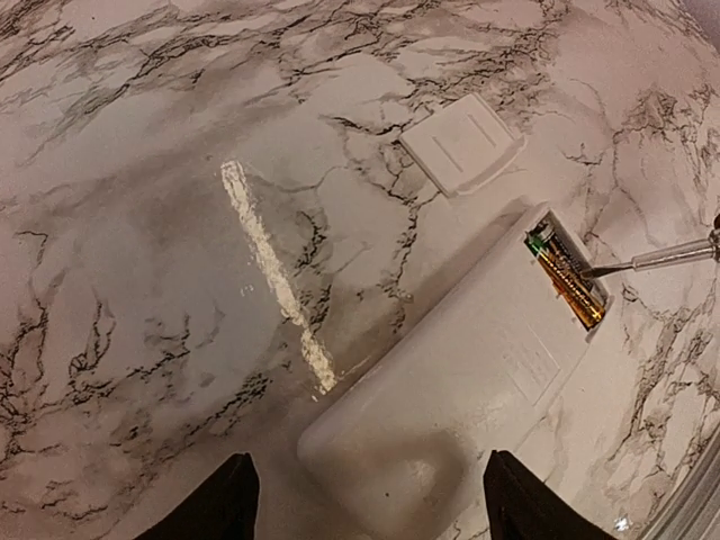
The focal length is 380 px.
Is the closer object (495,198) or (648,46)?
(495,198)

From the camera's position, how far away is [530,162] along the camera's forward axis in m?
0.154

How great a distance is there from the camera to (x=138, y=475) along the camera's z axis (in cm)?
9.7

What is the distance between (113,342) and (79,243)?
0.037 meters

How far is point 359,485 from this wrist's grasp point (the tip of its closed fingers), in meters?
0.007

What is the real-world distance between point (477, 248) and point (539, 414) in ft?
0.212

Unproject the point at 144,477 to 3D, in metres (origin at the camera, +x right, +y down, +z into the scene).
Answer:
(-0.072, 0.065, 0.097)

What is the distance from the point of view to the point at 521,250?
124mm

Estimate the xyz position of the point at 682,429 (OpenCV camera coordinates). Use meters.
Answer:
(0.181, 0.087, 0.154)

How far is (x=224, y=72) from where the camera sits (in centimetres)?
12.8

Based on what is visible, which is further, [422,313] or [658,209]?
[658,209]

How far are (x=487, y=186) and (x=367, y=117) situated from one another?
0.180ft

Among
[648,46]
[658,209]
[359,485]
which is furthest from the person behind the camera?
[648,46]

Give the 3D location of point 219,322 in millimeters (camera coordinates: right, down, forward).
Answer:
(-46, 14, 113)

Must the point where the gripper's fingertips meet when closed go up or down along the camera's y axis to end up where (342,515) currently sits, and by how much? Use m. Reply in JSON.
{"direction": "down", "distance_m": 0.026}

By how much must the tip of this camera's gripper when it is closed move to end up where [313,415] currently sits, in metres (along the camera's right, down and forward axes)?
(-0.018, -0.010, 0.021)

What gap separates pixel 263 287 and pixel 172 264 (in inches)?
1.24

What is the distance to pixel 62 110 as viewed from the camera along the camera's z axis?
0.109 metres

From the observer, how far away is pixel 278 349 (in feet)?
0.379

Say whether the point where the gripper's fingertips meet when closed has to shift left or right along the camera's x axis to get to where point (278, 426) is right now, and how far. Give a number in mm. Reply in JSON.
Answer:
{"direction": "left", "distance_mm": 29}

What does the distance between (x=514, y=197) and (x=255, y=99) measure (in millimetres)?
110

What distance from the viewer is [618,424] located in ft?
0.466

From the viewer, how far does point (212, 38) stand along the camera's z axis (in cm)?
12.9

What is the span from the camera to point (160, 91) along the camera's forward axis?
120mm

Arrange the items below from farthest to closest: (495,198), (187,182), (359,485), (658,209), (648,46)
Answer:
(648,46)
(658,209)
(495,198)
(187,182)
(359,485)
